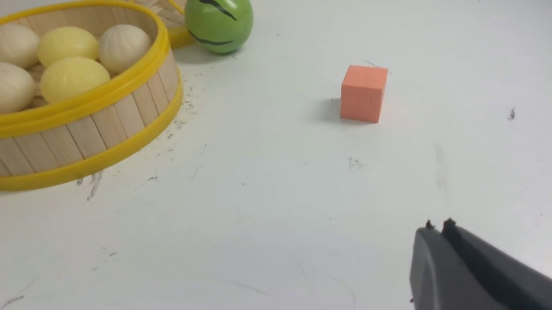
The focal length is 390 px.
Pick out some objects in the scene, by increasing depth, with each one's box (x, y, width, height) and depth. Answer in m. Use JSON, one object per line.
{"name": "yellow bamboo steamer basket", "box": [0, 0, 183, 191], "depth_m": 0.307}
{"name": "yellow bun", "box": [40, 57, 70, 47], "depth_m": 0.325}
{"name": "orange cube", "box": [341, 65, 47, 58], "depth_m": 0.327}
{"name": "yellow bun", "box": [38, 27, 60, 41], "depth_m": 0.369}

